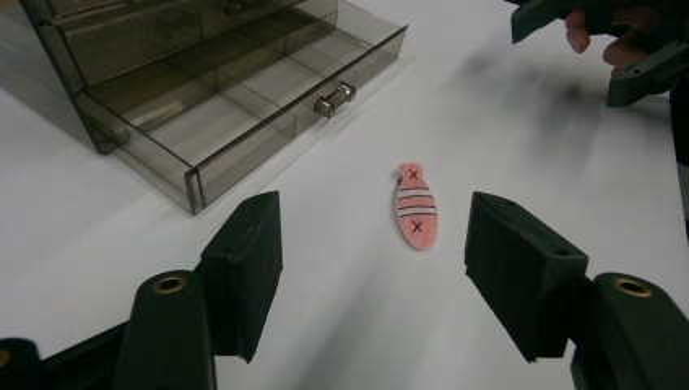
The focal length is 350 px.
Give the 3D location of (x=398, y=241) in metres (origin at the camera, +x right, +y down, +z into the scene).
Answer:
(0.029, 0.024, 0.187)

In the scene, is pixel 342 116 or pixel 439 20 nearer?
pixel 342 116

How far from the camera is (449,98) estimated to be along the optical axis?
28.4 centimetres

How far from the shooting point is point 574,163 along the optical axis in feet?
0.838

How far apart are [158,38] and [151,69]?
0.084 ft

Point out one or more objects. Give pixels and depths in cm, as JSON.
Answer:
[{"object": "bottom drawer", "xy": [244, 104], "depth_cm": 23.4}]

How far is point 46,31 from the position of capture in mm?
143

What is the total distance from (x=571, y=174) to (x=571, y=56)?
0.202m

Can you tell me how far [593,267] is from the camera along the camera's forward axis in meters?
0.197

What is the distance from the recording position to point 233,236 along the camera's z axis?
75 millimetres

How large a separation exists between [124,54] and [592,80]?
394 mm

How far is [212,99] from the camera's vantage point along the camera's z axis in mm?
235

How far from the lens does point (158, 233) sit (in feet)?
0.553

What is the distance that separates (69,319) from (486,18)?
1.490 ft

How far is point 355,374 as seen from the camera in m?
0.142

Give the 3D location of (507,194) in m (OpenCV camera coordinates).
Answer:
(0.103, -0.001, 0.223)

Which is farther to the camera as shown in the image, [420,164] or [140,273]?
[420,164]

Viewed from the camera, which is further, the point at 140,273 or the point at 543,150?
the point at 543,150
